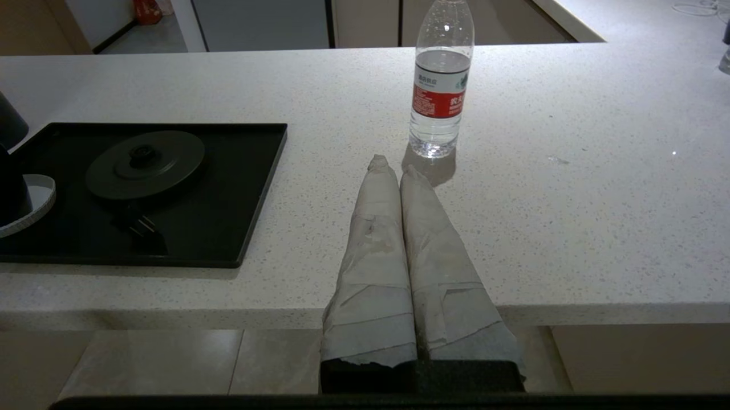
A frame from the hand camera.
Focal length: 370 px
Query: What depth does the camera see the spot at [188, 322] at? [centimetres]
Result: 33 centimetres
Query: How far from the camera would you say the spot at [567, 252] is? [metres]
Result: 0.36 metres
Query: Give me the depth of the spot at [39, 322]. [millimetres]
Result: 329 millimetres
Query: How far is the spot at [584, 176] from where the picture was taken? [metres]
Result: 0.43 metres
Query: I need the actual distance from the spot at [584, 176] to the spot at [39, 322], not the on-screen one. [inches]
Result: 23 inches
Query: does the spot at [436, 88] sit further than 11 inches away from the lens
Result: yep
